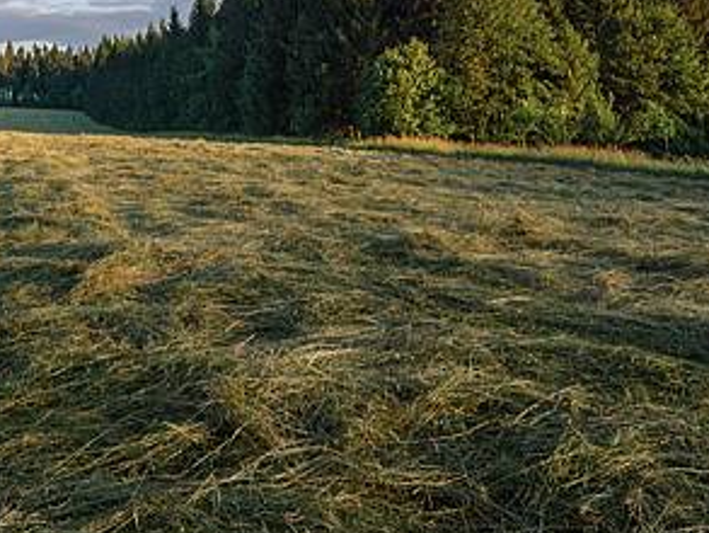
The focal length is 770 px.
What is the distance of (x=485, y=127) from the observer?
125 feet

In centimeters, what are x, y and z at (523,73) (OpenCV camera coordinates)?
(746, -920, 3794)

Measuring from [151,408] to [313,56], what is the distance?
38.7m

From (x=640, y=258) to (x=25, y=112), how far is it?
2927 inches

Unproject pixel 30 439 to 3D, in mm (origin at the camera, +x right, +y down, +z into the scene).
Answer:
(-1459, 778, 3328)

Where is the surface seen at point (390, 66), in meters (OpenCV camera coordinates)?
(1.35, -8.79, 33.93)

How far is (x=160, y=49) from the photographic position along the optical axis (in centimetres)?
6048

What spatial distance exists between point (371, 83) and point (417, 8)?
381 inches

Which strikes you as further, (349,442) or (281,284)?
(281,284)

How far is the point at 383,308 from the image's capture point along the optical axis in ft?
18.9

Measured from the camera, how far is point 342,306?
566cm

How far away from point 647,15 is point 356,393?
4447cm

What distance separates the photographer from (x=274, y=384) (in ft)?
13.0

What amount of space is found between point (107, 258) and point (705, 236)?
659cm

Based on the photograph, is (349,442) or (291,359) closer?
(349,442)

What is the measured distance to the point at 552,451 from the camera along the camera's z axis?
137 inches

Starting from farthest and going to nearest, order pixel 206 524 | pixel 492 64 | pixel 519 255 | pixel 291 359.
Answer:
pixel 492 64 > pixel 519 255 > pixel 291 359 > pixel 206 524

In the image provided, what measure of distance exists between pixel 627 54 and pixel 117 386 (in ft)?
144

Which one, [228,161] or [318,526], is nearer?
[318,526]

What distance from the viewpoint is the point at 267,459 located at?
3296mm

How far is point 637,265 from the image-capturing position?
7.60m

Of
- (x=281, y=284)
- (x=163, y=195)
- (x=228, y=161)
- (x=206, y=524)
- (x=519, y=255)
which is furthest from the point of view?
(x=228, y=161)

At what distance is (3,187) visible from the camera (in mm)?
12814
